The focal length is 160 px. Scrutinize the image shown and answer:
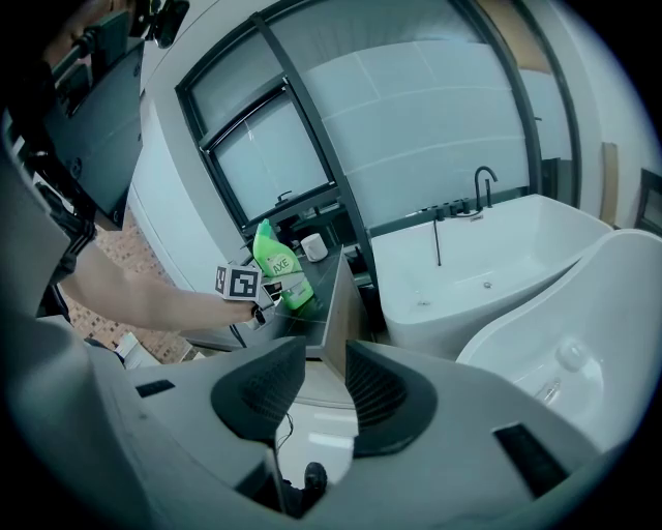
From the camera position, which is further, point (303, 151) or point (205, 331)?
point (303, 151)

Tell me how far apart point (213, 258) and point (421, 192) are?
64.59 inches

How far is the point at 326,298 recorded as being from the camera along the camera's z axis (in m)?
0.40

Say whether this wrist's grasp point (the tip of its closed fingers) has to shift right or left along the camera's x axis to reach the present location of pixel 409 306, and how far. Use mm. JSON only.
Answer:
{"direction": "right", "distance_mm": 523}

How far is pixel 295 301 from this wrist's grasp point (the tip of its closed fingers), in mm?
309

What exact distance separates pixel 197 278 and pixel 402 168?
2.05 metres

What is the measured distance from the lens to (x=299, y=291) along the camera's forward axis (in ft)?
1.32

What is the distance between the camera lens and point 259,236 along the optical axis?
33.9 centimetres

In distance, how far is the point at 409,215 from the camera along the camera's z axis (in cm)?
102.8

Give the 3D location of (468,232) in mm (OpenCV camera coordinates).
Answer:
(906, -202, 802)

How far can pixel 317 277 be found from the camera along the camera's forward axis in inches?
20.34

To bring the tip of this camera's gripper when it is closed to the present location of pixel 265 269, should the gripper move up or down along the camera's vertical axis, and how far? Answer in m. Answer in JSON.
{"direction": "up", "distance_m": 0.038}

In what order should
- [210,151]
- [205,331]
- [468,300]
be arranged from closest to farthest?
1. [205,331]
2. [468,300]
3. [210,151]

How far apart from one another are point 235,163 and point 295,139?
0.54 m

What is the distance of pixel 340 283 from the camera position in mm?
499

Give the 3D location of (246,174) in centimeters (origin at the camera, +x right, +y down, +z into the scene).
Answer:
(-64.3, -70.4, 105.2)

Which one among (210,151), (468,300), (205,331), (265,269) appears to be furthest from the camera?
(210,151)

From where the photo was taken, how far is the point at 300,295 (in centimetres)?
40.7

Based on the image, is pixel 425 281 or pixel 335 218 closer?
pixel 425 281

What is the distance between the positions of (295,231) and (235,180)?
71.5 cm

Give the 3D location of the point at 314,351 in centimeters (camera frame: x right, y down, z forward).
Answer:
(-2.8, 18.2, 29.8)

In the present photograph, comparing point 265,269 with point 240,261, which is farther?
point 240,261

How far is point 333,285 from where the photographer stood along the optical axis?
1.455 ft

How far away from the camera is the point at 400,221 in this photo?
105.4cm

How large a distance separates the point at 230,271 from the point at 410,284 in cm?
108.4

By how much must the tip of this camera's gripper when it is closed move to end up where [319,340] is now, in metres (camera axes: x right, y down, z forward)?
(-0.012, 0.103, 0.191)

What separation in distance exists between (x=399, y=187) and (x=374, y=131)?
403mm
